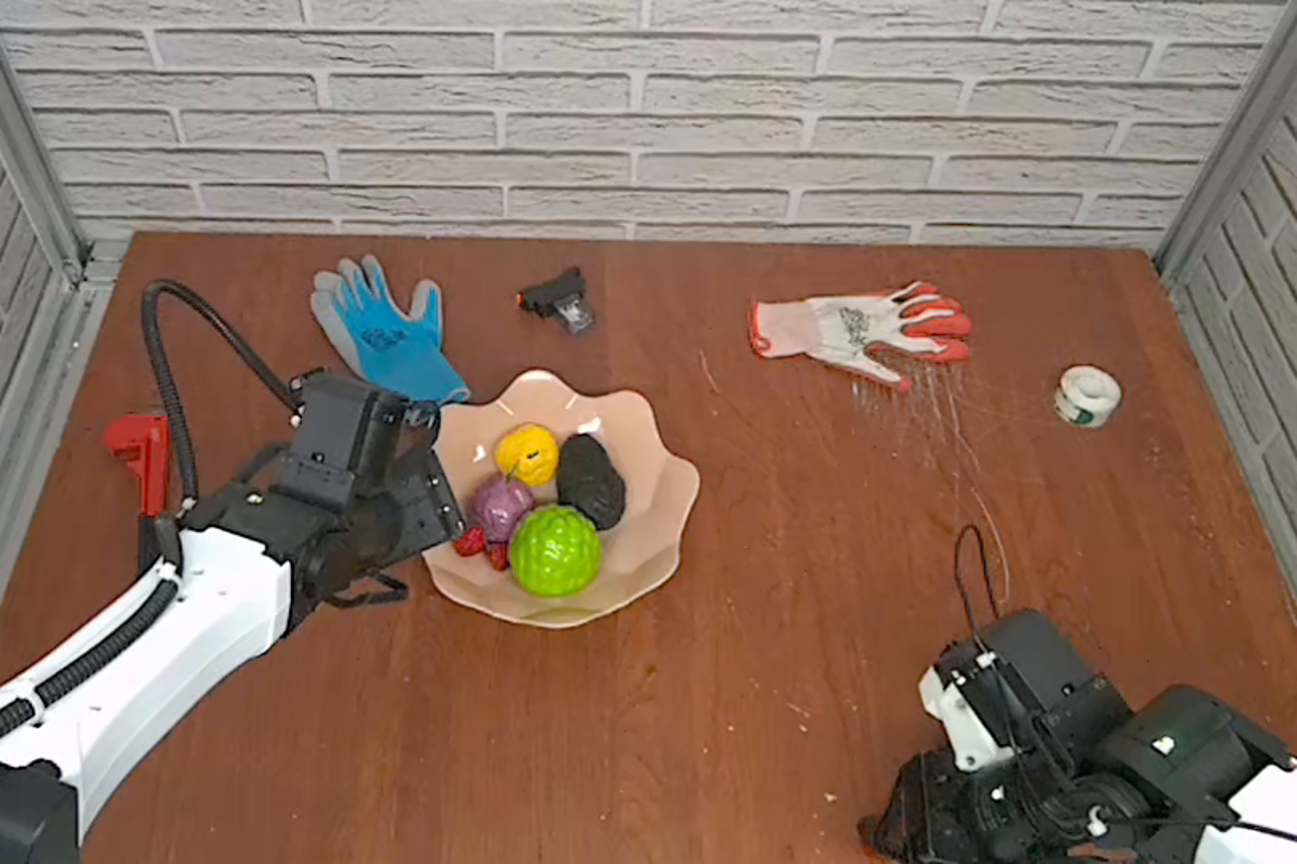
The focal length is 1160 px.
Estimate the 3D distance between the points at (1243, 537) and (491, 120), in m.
0.800
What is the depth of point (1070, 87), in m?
1.140
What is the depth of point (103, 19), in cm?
106.3
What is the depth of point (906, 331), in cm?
117.3
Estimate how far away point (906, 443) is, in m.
1.094
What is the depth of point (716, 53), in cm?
110.7
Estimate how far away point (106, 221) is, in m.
1.247
